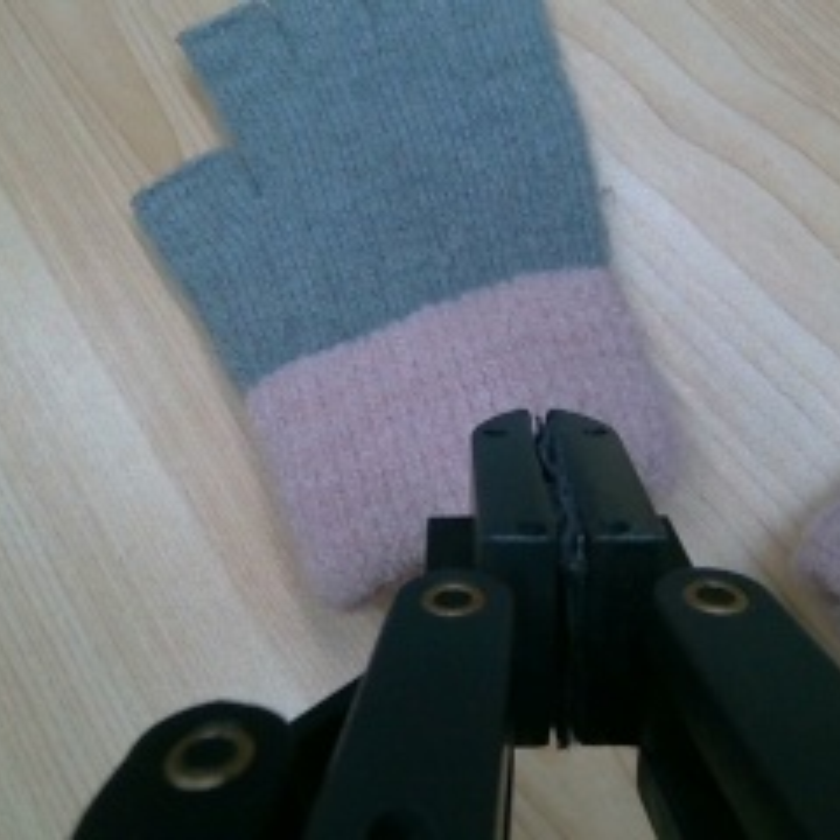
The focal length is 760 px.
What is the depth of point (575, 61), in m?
0.193
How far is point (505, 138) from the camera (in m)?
0.182
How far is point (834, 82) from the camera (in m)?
0.187
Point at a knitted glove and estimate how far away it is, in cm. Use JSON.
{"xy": [379, 239], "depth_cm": 17.5}
